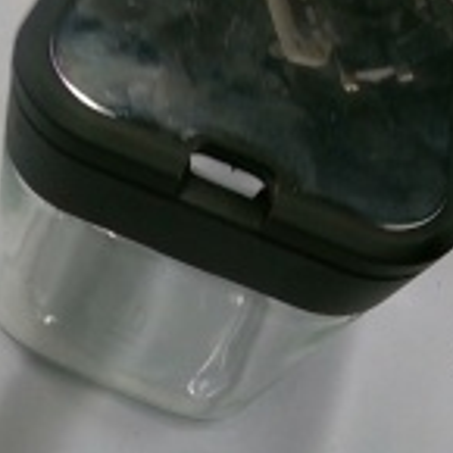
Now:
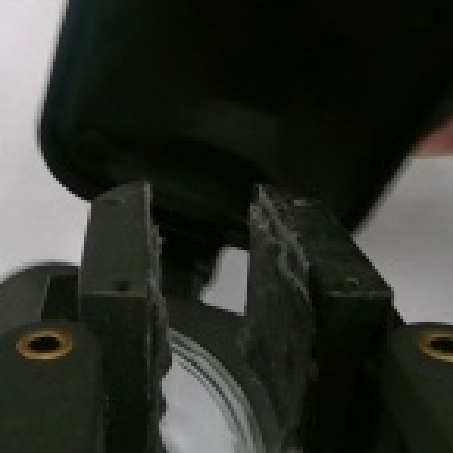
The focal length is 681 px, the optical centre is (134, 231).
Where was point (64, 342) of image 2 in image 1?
on the gripper
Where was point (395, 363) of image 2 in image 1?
on the gripper
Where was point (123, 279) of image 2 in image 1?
on the gripper
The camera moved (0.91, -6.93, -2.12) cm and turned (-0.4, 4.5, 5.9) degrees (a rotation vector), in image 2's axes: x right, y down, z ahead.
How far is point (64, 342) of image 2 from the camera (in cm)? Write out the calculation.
Match in image 1: it moves with the camera, so can't triangulate
Depth by eye ≈ 7.5 cm
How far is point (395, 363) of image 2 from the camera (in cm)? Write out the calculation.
Match in image 1: it moves with the camera, so can't triangulate
Depth by eye ≈ 7.1 cm
